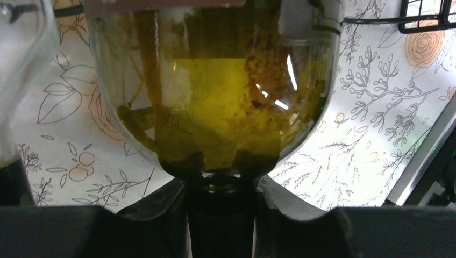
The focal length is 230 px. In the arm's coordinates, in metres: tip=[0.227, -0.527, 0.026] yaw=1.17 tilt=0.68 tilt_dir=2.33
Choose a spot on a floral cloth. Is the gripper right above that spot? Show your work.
Floral cloth: pixel (394, 90)
Going straight down, the gripper lands at: (225, 160)
Gap right in the picture ≈ 0.141 m
Gap up in the picture ≈ 0.041 m
Picture right, in the arm's axes = (cos(yaw), sin(yaw)) = (cos(1.17), sin(1.17)) = (0.390, 0.921)
Picture up, in the arm's axes = (-sin(yaw), cos(yaw)) = (-0.921, 0.390)
Move = gap right × picture right + gap up × picture up = 0.141 × (0.390, 0.921) + 0.041 × (-0.921, 0.390) = (0.017, 0.146) m
New position = tip + move = (0.227, -0.527) + (0.017, 0.146) = (0.244, -0.381) m
Distance to move = √(0.017² + 0.146²) = 0.147 m
Lined up (within 0.02 m)? 0.147 ≥ 0.02, so no
